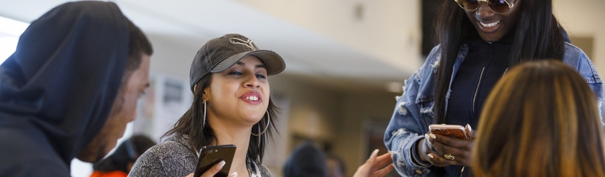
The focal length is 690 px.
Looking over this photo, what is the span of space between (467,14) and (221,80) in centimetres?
80

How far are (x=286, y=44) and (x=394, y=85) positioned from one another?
3.90m

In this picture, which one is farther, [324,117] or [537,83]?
[324,117]

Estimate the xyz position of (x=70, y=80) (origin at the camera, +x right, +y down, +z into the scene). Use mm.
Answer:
(-471, -16, 1396)

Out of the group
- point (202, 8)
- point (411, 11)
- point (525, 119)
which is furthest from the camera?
point (411, 11)

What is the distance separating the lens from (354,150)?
12.7 m

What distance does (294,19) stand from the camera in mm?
5691

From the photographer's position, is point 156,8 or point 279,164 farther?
point 279,164

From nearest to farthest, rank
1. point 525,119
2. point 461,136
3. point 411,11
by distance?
1. point 525,119
2. point 461,136
3. point 411,11

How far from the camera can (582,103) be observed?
48.7 inches

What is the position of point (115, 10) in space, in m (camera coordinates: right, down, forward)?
(-0.41, -0.17, 1.50)

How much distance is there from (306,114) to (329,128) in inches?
58.4

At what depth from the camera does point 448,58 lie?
2.22 metres

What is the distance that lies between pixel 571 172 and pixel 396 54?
23.4 feet

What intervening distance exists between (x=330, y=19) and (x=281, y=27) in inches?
29.6

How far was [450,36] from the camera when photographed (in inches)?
88.3

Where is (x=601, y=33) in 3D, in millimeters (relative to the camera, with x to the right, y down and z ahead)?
(1602, -296, 3680)

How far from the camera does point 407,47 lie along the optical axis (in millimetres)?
8648

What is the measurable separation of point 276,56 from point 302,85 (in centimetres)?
857

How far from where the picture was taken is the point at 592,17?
365 cm

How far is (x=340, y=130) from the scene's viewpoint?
12.9 m

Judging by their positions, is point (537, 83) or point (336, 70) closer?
point (537, 83)

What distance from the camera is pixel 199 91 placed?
84.7 inches
